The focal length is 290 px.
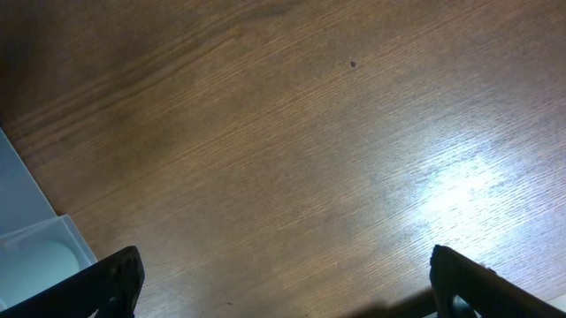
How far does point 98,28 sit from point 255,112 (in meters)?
0.163

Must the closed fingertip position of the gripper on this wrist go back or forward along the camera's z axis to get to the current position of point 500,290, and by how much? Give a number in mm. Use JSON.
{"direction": "back", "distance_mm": 29}

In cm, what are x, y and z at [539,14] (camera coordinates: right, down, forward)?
(23.1, -12.8, 25.4)

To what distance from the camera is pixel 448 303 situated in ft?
0.267

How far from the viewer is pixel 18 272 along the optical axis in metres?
0.302

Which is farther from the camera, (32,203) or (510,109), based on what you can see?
(32,203)

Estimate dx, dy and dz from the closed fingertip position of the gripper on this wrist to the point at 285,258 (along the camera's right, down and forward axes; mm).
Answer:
(5, 68, 200)

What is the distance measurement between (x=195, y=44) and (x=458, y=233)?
0.316m

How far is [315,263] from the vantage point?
295mm

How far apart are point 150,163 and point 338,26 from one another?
220 millimetres

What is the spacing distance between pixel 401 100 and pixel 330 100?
66mm

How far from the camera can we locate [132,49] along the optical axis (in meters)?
0.264

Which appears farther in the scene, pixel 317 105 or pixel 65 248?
pixel 65 248

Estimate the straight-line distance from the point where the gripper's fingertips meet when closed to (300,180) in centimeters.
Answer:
18.8

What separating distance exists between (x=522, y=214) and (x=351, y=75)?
0.724 feet

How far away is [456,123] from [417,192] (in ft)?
0.245

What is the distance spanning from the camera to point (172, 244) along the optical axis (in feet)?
0.965

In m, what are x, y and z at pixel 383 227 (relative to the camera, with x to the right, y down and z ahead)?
(0.103, 0.070, 0.288)

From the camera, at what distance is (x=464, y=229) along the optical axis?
287 millimetres

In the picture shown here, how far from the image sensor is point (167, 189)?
11.22 inches

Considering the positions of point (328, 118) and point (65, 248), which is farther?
point (65, 248)

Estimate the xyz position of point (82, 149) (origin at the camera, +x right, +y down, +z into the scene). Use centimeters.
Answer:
(-19.4, -0.8, 28.0)

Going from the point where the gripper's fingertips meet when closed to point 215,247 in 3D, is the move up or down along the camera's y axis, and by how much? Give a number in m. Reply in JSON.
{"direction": "down", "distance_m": 0.057}

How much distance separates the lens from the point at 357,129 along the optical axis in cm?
27.3

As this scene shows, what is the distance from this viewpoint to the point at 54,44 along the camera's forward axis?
0.264 m
